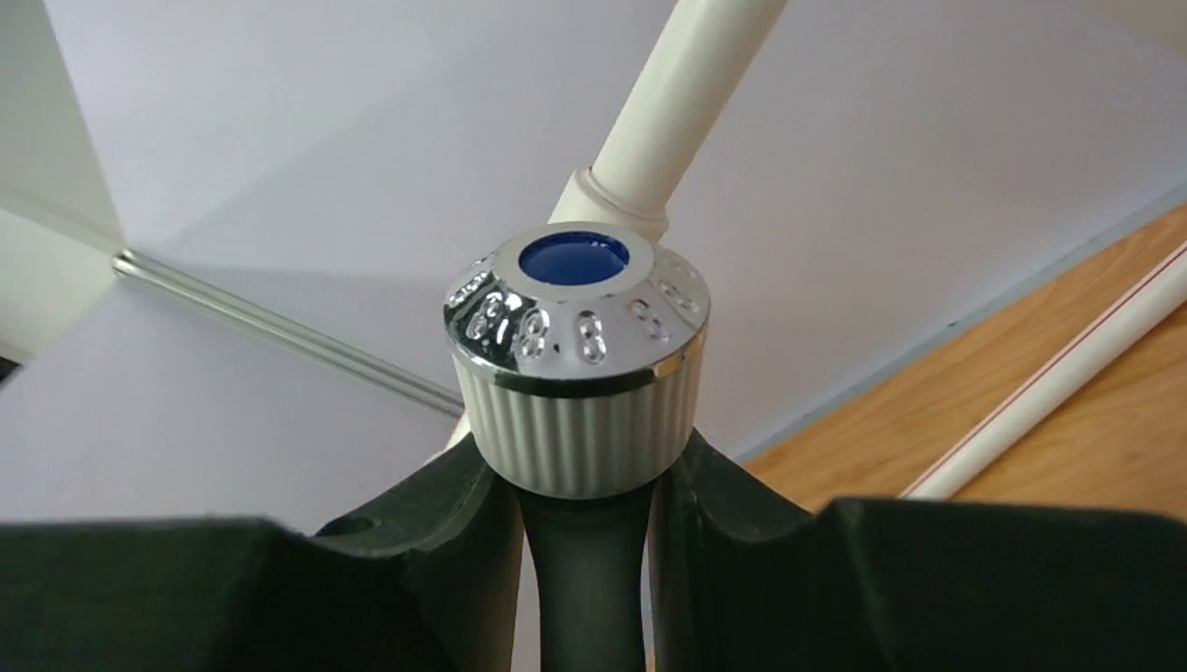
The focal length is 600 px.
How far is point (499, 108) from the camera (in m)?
0.539
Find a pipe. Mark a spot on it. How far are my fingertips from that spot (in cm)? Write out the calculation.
Where the fingertips would meet: at (563, 405), depth ~ 14.9 cm
Pipe: at (620, 189), depth ~ 17.2 cm
Ahead = object depth - fingertip depth = 17.2 - 14.9 = 2.3 cm
Right of the fingertips ~ 1.5 cm
Down from the fingertips ~ -5.9 cm
Distance = sqrt(ahead**2 + right**2 + down**2) = sqrt(2.3**2 + 1.5**2 + (-5.9)**2) = 6.5 cm
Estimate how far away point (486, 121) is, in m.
0.552
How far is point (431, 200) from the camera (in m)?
0.645
